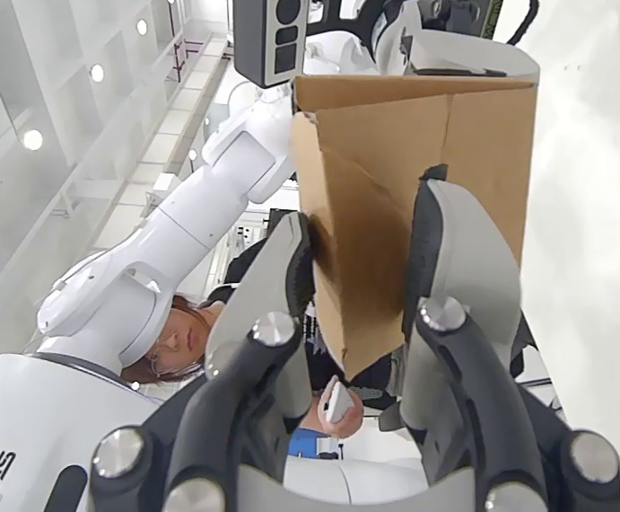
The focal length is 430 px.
The camera sees the surface at 179,431 at a depth of 7.9 cm.
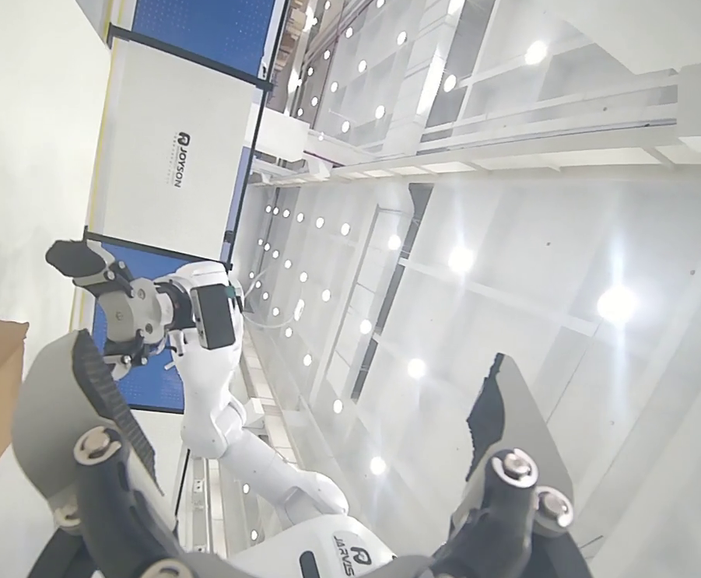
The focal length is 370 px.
The camera sees the surface at 618,194 at a depth of 438.8 cm.
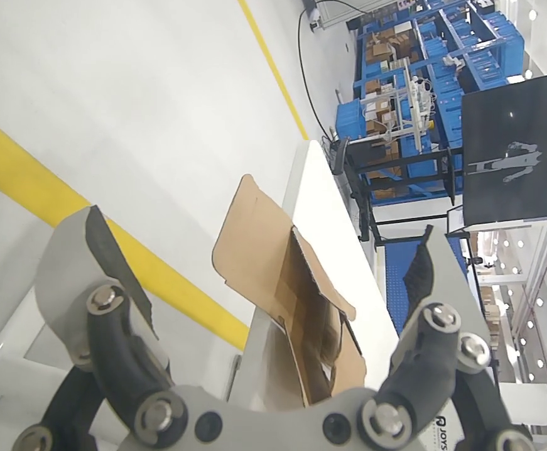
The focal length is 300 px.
The camera sees the surface at 191,105 at a depth of 111.7 cm.
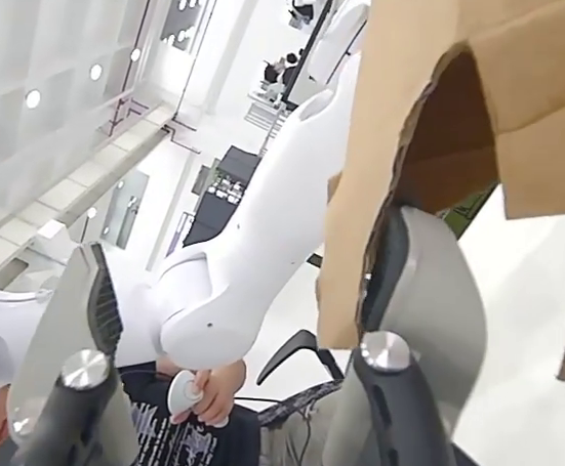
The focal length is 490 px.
The camera sees the surface at 459,373 at a depth of 9.7 cm.
